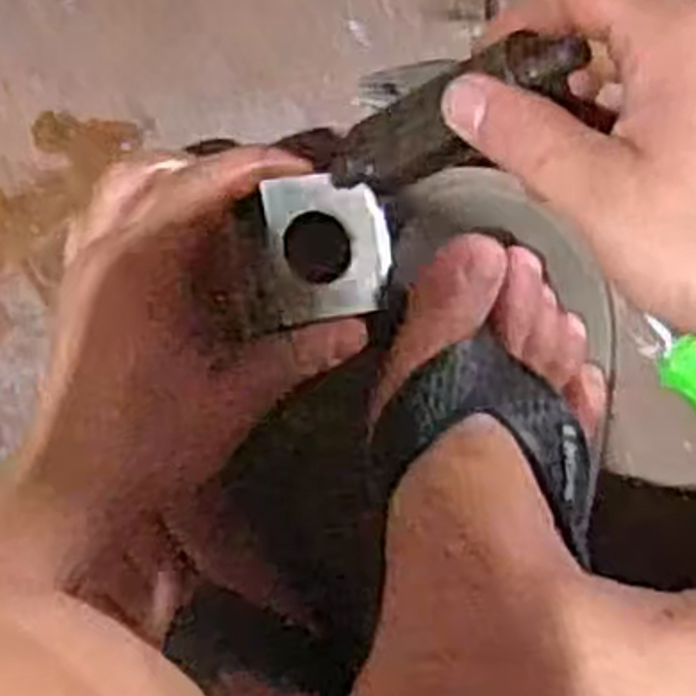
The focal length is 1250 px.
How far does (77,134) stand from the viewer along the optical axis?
602 mm

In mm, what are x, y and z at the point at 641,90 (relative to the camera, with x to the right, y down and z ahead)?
(86, -76, 361)

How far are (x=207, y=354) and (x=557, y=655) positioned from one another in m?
0.171

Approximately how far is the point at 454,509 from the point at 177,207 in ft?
0.514

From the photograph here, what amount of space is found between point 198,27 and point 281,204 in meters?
0.144

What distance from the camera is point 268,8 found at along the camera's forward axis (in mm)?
589

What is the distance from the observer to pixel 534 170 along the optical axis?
37.4 centimetres

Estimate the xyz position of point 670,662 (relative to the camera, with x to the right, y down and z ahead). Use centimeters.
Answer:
(11.0, 10.6, 43.2)

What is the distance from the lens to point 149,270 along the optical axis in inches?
18.81

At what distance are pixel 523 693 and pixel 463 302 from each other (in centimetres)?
15.2

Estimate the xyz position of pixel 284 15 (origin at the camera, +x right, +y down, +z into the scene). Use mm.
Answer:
(-30, -159, 587)

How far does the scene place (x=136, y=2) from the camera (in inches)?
23.45

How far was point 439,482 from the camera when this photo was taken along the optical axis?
1.561 ft

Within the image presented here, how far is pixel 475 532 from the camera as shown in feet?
1.516

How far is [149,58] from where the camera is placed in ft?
1.965

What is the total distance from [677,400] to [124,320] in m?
0.251

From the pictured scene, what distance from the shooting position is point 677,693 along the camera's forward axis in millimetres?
426
